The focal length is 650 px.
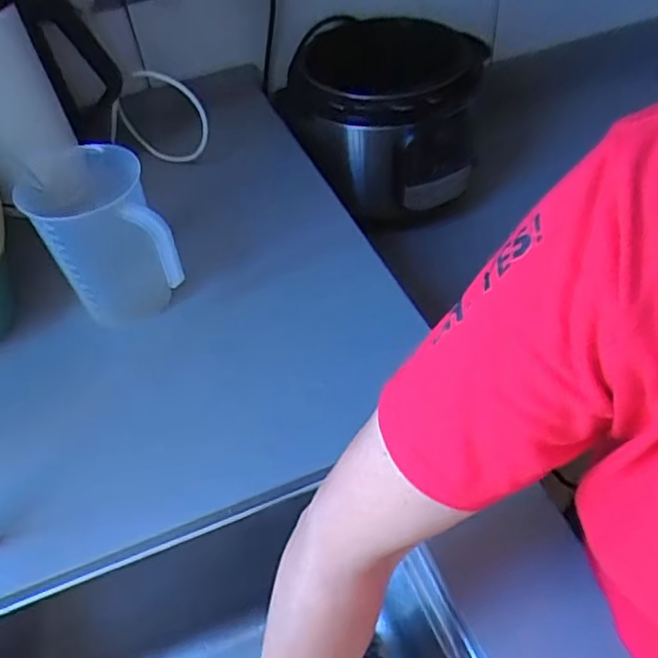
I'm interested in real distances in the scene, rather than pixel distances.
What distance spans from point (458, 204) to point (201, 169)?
1.387 feet

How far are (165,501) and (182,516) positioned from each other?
0.105 ft

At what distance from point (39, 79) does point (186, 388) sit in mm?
408

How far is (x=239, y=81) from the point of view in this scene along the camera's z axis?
1060 millimetres

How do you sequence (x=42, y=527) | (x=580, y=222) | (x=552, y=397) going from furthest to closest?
(x=42, y=527), (x=552, y=397), (x=580, y=222)

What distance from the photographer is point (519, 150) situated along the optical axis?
116.5 cm

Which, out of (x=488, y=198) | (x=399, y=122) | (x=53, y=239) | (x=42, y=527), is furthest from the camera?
(x=488, y=198)

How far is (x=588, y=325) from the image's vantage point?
0.248 m

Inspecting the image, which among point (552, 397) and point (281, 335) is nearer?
point (552, 397)

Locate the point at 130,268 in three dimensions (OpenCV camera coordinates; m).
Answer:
(-0.204, -0.062, 0.661)

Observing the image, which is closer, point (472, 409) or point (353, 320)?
point (472, 409)

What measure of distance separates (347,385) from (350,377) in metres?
0.012

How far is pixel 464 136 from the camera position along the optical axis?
3.291ft

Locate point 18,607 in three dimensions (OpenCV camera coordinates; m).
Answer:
(-0.249, 0.223, 0.514)

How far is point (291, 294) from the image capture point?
2.649 feet

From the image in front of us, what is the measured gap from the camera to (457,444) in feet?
1.012

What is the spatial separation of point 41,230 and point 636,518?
1.745 feet

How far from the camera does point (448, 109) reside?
89.4cm

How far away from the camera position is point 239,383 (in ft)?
2.716

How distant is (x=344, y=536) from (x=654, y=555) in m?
0.157

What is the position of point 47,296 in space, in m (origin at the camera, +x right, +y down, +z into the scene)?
(-0.382, -0.044, 0.874)

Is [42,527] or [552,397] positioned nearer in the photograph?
[552,397]

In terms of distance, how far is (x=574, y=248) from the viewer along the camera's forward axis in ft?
0.813
